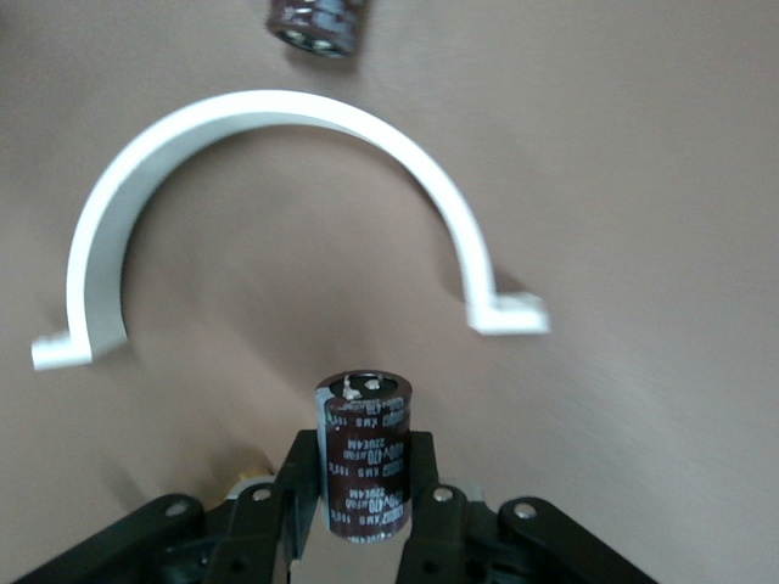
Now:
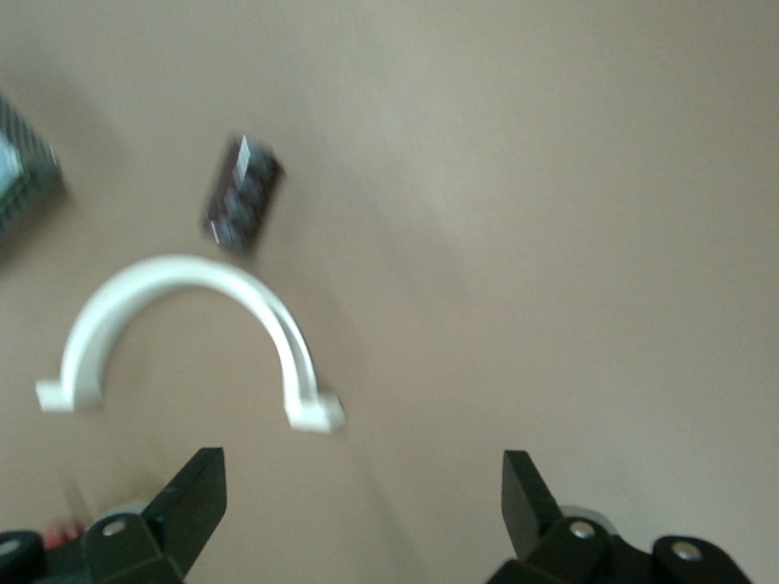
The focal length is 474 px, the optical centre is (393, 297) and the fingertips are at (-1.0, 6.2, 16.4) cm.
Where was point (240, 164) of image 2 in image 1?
out of view
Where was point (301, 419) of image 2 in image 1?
[500, 325]
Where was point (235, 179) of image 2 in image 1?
out of view
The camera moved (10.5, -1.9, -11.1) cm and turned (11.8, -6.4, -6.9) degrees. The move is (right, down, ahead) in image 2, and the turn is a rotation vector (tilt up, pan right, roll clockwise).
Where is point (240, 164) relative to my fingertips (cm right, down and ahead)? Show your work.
In image 1: out of view, so can't triangulate
Depth ≈ 28.0 cm
Right of the camera = (x − centre x) × depth ÷ focal length = (240 − 393) × 28.0 ÷ 474 = -9.0 cm
Down from the camera = (y − centre y) × depth ÷ focal length = (164 − 297) × 28.0 ÷ 474 = -7.9 cm
From the fingertips = (right, down, depth) − fingertips = (-9.0, -7.9, 28.0) − (-1.0, 6.2, 16.4) = (-8.0, -14.1, 11.6) cm
Between the fingers? no
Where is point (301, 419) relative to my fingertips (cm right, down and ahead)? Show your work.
In image 1: (500, 325)
Lens distortion: small
Corrected for the turn = (500, 325) rotated by (-11.8, 6.4, 6.9) degrees = (552, 445)
Shift in x = 552 − 301 = 251 px
Pixels from centre = 552 − 393 = 159 px
Depth = (focal length × move right − pixels from centre × move ahead) ÷ shift = (474 × 10.5 − 159 × (-11.1)) ÷ 251 = (4977 − (-1764.9)) ÷ 251 = 6741.9 ÷ 251 = 26.9 cm
Right of the camera = (x − centre x) × depth ÷ focal length = (301 − 393) × 26.9 ÷ 474 = -5.2 cm
Down from the camera = (y − centre y) × depth ÷ focal length = (419 − 297) × 26.9 ÷ 474 = 6.9 cm
From the fingertips = (right, down, depth) − fingertips = (-5.2, 6.9, 26.9) − (-1.0, 6.2, 16.4) = (-4.2, 0.7, 10.5) cm
Between the fingers? no
